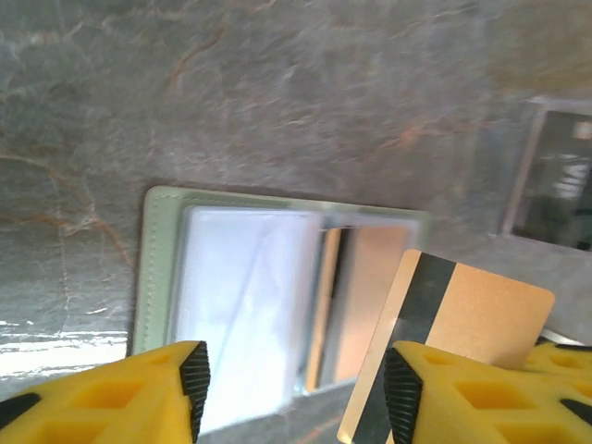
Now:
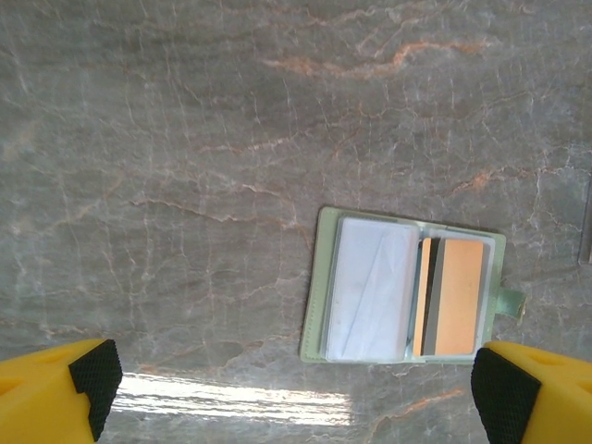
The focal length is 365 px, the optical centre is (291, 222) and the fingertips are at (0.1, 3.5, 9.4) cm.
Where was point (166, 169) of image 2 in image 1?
out of view
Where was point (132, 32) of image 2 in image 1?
out of view
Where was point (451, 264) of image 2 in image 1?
[365, 261]
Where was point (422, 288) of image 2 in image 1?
[323, 300]
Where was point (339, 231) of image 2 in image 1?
[186, 232]
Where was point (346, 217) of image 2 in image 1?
[197, 207]
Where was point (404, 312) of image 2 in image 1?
[295, 339]
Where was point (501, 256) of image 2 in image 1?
[423, 241]
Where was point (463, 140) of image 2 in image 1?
[394, 71]
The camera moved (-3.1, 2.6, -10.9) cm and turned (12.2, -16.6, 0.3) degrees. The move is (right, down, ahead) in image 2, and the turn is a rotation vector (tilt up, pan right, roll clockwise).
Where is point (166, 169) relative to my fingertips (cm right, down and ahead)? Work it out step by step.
In image 1: out of view, so can't triangulate
Depth ≈ 21.2 cm
Right of the camera = (x − centre x) × depth ÷ focal length = (166 − 291) × 21.2 ÷ 365 = -7.3 cm
Down from the camera = (y − centre y) × depth ÷ focal length = (169 − 222) × 21.2 ÷ 365 = -3.1 cm
Offset = (right, down, depth) − fingertips = (-7.3, -3.1, 21.2) − (0.1, 3.5, 9.4) = (-7.4, -6.6, 11.8) cm
Is that point where the fingertips would close? no
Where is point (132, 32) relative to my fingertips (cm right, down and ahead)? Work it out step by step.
In image 1: out of view, so can't triangulate
Depth ≈ 20.2 cm
Right of the camera = (x − centre x) × depth ÷ focal length = (132 − 291) × 20.2 ÷ 365 = -8.8 cm
Down from the camera = (y − centre y) × depth ÷ focal length = (32 − 222) × 20.2 ÷ 365 = -10.5 cm
Offset = (right, down, depth) − fingertips = (-8.8, -10.5, 20.2) − (0.1, 3.5, 9.4) = (-8.9, -14.0, 10.8) cm
Is that point where the fingertips would close? no
